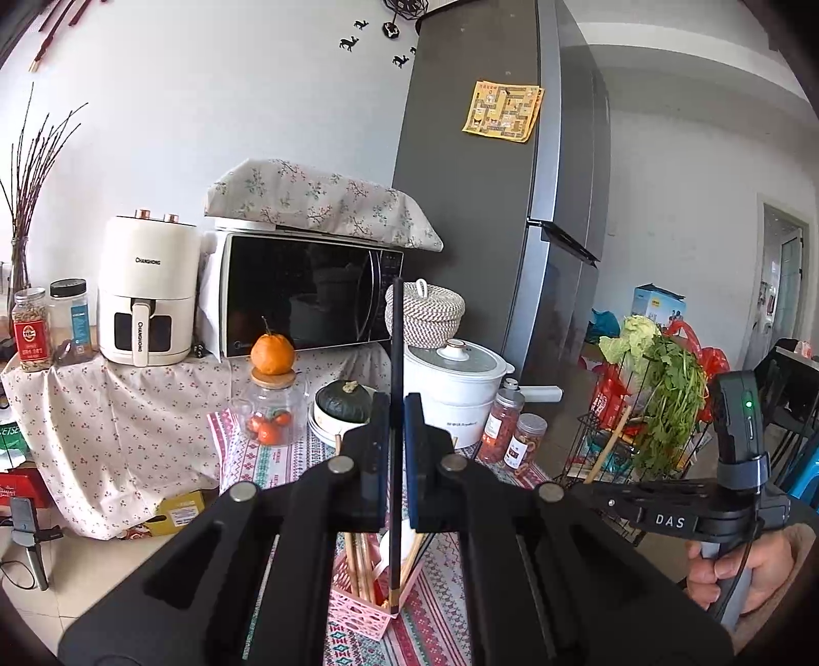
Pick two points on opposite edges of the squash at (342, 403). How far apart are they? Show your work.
Actual size ≈ 7.4 cm
Opposite edges: (340, 420), (346, 380)
Size in the image = sqrt((346 - 340)^2 + (420 - 380)^2) = 40 px
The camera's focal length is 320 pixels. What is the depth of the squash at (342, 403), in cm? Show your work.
Distance from the camera = focal length * actual size / size in the image = 320 * 7.4 / 40 = 59.2 cm
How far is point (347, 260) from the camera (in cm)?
69.4
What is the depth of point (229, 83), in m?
0.600
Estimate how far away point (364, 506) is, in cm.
6.7
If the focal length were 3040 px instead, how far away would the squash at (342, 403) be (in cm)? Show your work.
Distance from the camera = focal length * actual size / size in the image = 3040 * 7.4 / 40 = 562.4 cm
